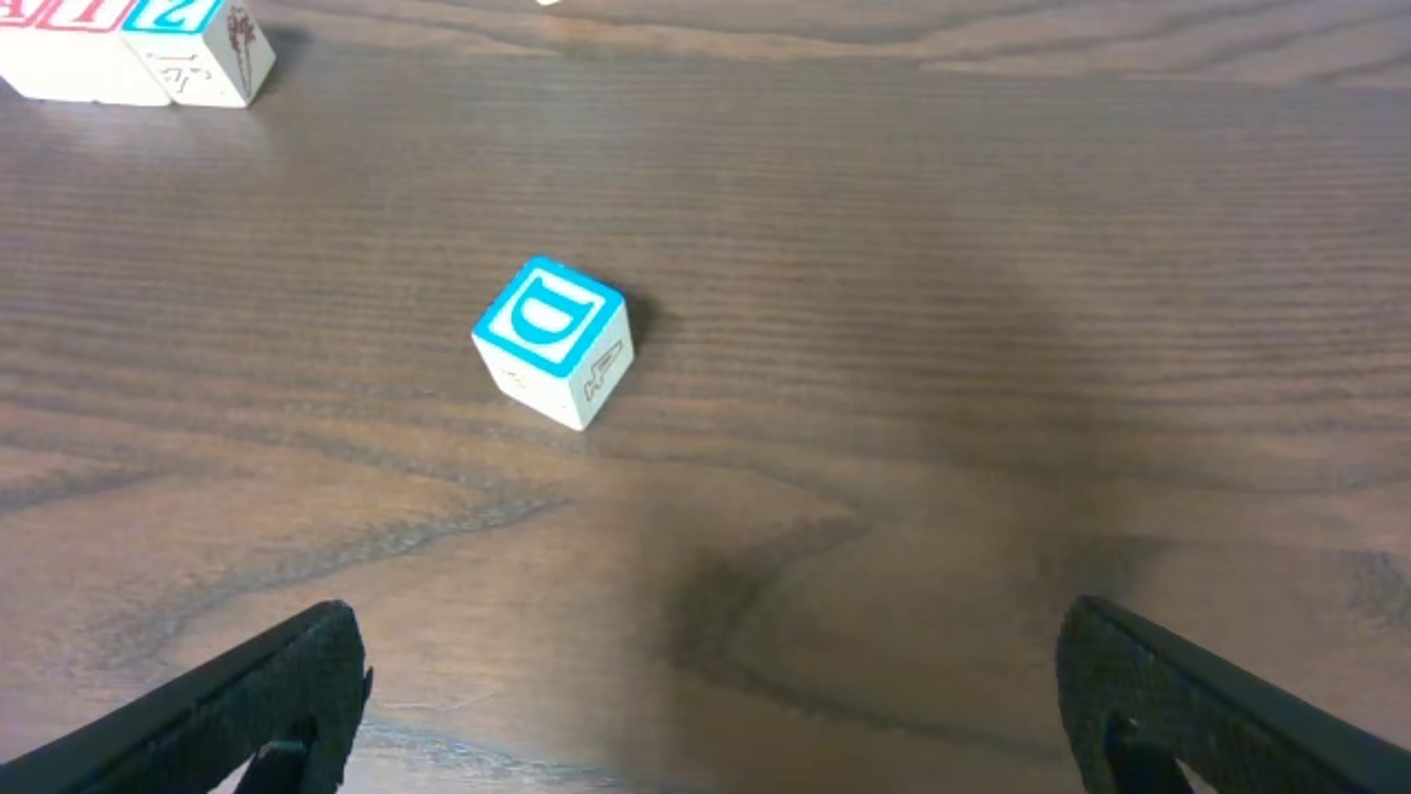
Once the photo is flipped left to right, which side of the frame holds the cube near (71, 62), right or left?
right
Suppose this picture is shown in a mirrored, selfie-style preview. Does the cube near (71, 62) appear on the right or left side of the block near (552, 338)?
right
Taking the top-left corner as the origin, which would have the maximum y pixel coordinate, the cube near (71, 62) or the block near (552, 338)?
the block
